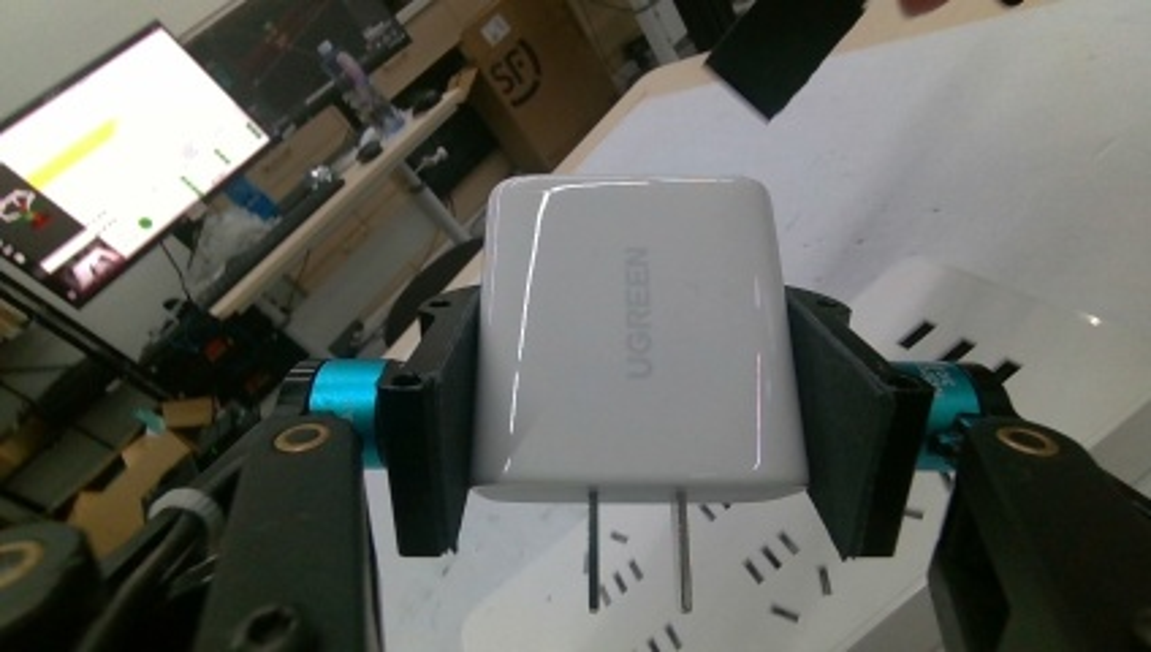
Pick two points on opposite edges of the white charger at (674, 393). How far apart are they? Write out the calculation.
Real span: about 4.6 cm
Endpoints: (479, 393), (796, 393)
Apparent span = 796 - 479 = 317 px
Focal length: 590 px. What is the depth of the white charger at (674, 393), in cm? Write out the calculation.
Depth = focal length * real span / apparent span = 590 * 4.6 / 317 = 8.6 cm
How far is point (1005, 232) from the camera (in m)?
0.23
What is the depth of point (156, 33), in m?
1.37
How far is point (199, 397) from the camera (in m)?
2.37
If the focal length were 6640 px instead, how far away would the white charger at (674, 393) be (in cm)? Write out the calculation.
Depth = focal length * real span / apparent span = 6640 * 4.6 / 317 = 96.4 cm
